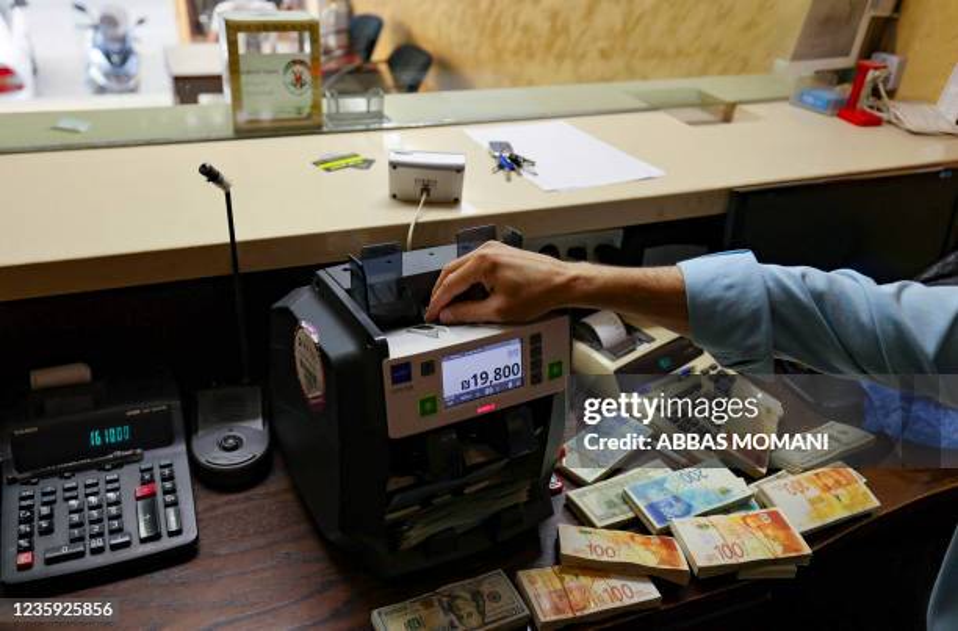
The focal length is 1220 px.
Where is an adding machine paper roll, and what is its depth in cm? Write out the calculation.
Pixel: (60, 376)
Edge pixels: (30, 381), (91, 371)
Size in the image = √((91 − 30)² + (381 − 371)²) = 62 px
Actual size ≈ 7.2 cm
Depth = focal length × actual size / size in the image = 1220 × 7.2 / 62 = 141.7 cm
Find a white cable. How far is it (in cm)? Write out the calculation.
Pixel: (415, 219)
Edge pixels: (406, 249), (426, 188)
Size in the image = √((426 − 406)² + (249 − 188)²) = 64 px
Actual size ≈ 8.0 cm
Depth = focal length × actual size / size in the image = 1220 × 8.0 / 64 = 152.5 cm
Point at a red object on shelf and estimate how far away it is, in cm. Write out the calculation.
Pixel: (861, 96)
Edge pixels: (857, 124), (867, 60)
Size in the image = √((867 − 857)² + (124 − 60)²) = 65 px
Actual size ≈ 11.0 cm
Depth = focal length × actual size / size in the image = 1220 × 11.0 / 65 = 206.5 cm
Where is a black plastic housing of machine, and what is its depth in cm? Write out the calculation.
Pixel: (360, 426)
Edge pixels: (285, 298), (501, 539)
Size in the image = √((501 − 285)² + (539 − 298)²) = 324 px
Actual size ≈ 34.8 cm
Depth = focal length × actual size / size in the image = 1220 × 34.8 / 324 = 131.0 cm
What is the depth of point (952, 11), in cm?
204.2
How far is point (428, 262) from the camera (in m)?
1.348
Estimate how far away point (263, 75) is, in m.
1.745
